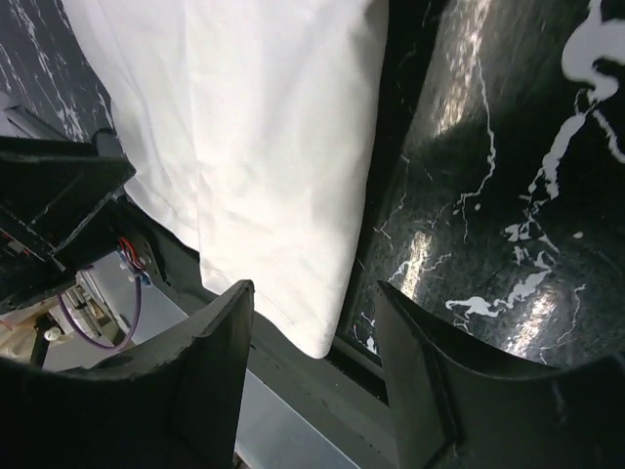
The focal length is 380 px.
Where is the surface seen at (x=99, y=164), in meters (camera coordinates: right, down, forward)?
(-0.149, -0.051, 0.260)

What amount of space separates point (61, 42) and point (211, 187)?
0.21m

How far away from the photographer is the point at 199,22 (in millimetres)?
165

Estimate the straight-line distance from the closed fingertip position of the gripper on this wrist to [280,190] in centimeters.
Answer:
5.9

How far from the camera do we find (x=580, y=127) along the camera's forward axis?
10.3cm

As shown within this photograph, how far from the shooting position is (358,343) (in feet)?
0.77

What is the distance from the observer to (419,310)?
0.11 metres

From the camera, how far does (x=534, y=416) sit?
4.6 centimetres

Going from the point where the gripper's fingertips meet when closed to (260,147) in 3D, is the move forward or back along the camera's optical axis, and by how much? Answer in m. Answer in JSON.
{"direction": "forward", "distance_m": 0.030}

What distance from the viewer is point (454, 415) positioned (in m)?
0.07

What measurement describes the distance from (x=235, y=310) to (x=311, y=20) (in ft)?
0.32

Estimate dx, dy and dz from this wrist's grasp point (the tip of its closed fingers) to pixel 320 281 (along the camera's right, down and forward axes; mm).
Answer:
(4, 3, 53)

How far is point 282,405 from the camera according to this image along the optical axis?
385mm

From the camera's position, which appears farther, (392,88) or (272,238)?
(272,238)

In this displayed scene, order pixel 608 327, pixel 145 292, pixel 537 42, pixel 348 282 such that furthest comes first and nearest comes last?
1. pixel 145 292
2. pixel 348 282
3. pixel 608 327
4. pixel 537 42

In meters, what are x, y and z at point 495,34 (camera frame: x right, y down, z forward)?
(0.050, -0.057, 0.105)

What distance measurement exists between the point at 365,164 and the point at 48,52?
0.35 meters

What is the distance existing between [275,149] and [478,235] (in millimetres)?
91

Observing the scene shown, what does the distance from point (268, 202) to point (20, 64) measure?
15.49 inches

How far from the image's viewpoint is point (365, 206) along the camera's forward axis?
0.17 metres

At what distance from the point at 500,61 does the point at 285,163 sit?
0.09m

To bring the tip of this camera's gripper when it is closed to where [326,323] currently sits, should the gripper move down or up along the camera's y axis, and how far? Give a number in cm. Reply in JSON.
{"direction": "down", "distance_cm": 3.0}

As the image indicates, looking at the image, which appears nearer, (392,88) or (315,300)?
(392,88)

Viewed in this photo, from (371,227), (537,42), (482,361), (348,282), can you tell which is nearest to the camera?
(482,361)

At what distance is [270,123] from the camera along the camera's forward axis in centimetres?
16.3

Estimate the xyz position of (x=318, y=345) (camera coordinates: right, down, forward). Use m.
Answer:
(0.001, 0.066, 0.235)
